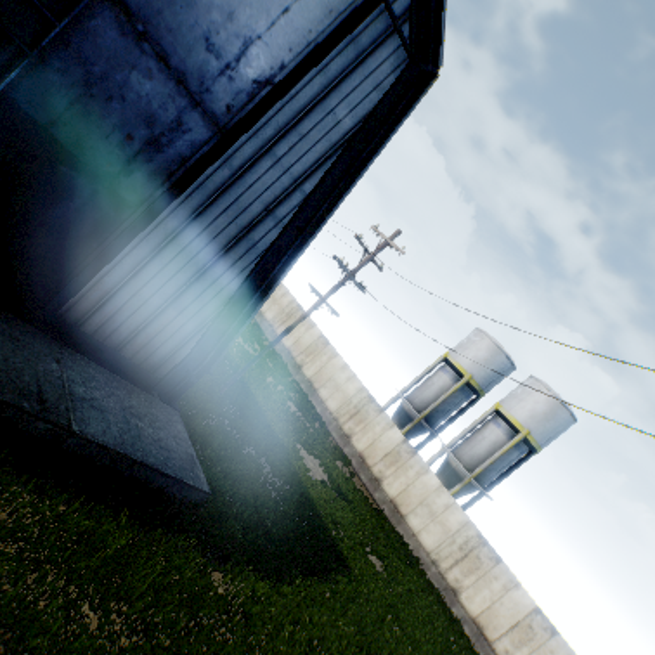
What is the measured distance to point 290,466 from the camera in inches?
875

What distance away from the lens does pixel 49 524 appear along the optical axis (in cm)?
880

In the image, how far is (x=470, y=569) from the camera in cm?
2824

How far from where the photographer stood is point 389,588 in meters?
21.7

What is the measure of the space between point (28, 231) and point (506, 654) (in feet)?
87.0

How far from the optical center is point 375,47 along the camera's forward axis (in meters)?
12.7

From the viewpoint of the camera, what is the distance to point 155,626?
29.9ft

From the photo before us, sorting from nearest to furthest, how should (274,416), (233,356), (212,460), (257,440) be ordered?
1. (212,460)
2. (257,440)
3. (274,416)
4. (233,356)

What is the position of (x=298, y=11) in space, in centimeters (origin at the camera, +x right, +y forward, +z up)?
(-63, 1145, 647)

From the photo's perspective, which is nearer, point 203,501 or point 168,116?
point 168,116

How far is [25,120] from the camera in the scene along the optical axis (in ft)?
33.3

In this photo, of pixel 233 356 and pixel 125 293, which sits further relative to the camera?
pixel 233 356

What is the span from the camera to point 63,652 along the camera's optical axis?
7450mm

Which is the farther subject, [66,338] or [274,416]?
[274,416]

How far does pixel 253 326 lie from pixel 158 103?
3117 cm

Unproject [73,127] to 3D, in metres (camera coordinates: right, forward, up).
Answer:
(-5.00, 10.61, 3.91)

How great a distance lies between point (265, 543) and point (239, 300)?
654cm

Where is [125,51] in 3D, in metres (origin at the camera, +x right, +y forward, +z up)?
(-3.84, 10.32, 5.21)

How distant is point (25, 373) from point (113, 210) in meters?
3.93

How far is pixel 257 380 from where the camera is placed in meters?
29.3

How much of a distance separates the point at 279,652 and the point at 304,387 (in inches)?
1087

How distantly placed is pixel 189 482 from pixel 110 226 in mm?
6254

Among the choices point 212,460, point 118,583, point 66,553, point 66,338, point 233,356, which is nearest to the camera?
point 66,553
